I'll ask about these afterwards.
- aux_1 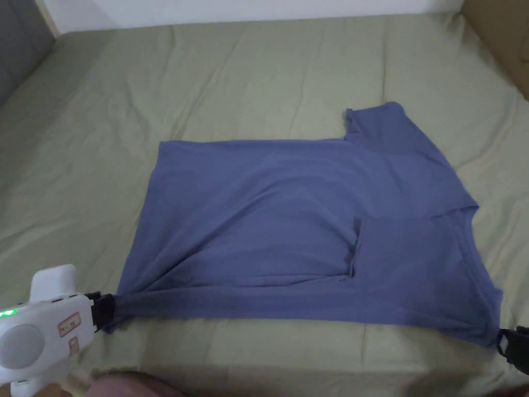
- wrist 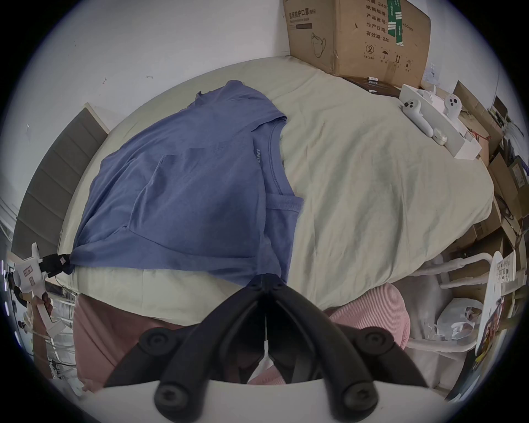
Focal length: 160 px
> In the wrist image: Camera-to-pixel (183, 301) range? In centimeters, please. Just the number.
14.8
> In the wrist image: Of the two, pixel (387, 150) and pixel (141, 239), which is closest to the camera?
pixel (141, 239)
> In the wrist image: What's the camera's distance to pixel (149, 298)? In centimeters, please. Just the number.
15.2
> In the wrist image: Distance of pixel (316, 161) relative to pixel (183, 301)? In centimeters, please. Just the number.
24.9
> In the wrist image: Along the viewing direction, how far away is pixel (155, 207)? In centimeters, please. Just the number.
18.6
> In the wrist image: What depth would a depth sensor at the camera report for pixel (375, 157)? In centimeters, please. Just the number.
19.5
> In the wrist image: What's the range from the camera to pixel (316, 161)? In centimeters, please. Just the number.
20.4
